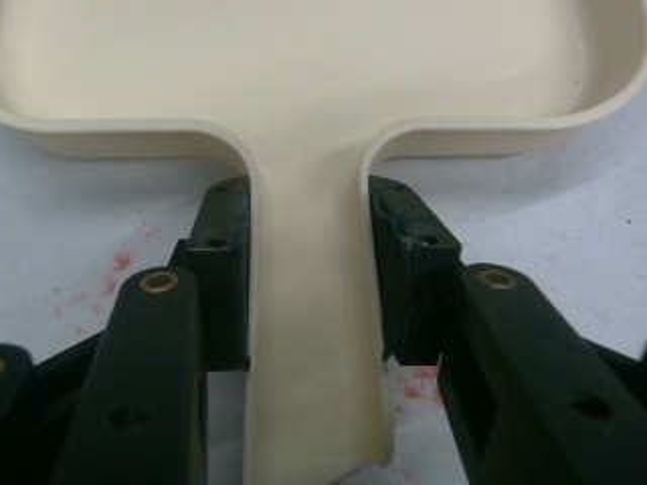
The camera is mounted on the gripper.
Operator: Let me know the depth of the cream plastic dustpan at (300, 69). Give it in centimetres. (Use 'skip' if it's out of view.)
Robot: Roughly 11.4 cm.
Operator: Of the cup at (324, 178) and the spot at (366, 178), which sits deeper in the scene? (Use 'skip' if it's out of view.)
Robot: skip
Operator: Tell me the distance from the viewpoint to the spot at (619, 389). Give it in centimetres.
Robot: Roughly 5.3 cm.
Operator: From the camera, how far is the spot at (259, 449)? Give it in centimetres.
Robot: It's roughly 8.8 cm from the lens.
